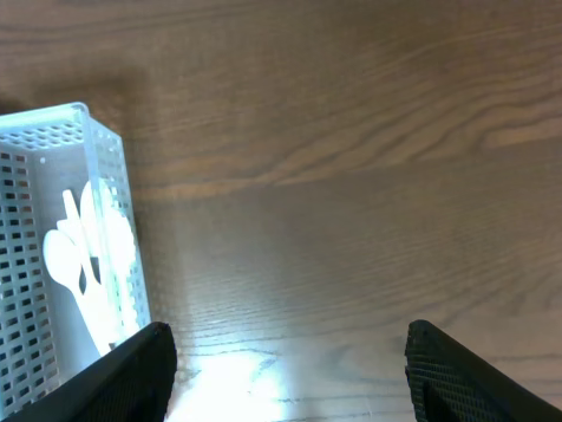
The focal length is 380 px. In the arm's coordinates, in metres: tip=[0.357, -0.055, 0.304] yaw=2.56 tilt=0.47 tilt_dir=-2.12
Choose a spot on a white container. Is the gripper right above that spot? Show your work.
White container: pixel (31, 154)
Where the gripper would land: (290, 255)
Error right in the picture ≈ -0.278 m
Error up in the picture ≈ 0.107 m
Picture right, in the arm's axes = (cos(yaw), sin(yaw)) = (cos(2.56), sin(2.56)) = (-0.836, 0.549)
Picture up, in the arm's axes = (-sin(yaw), cos(yaw)) = (-0.549, -0.836)
Move = error right × picture right + error up × picture up = -0.278 × (-0.836, 0.549) + 0.107 × (-0.549, -0.836) = (0.174, -0.242) m
New position = tip + move = (0.357, -0.055) + (0.174, -0.242) = (0.531, -0.297) m
Distance to move = √(0.174² + (-0.242)²) = 0.298 m
Lined up (within 0.02 m)? 0.298 ≥ 0.02, so no
